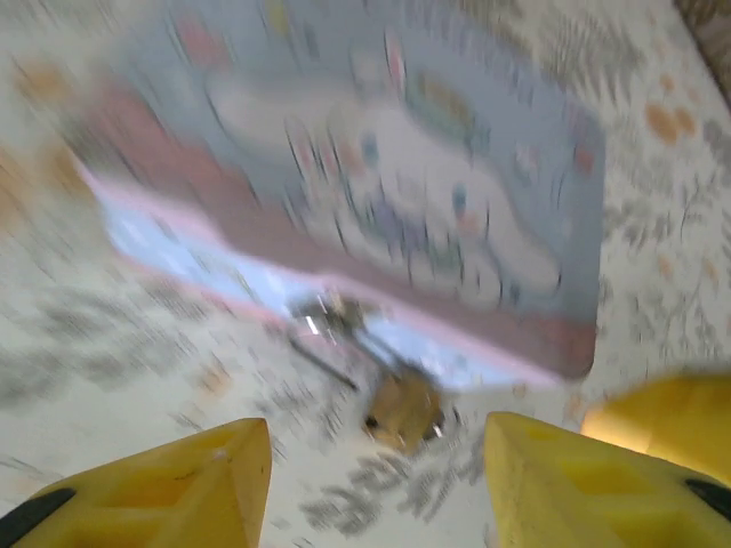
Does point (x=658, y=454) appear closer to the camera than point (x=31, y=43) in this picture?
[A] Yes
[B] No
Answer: A
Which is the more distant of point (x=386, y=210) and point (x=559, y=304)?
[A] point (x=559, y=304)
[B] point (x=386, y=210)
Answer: A
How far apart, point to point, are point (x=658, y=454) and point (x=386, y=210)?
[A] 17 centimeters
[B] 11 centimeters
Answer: B
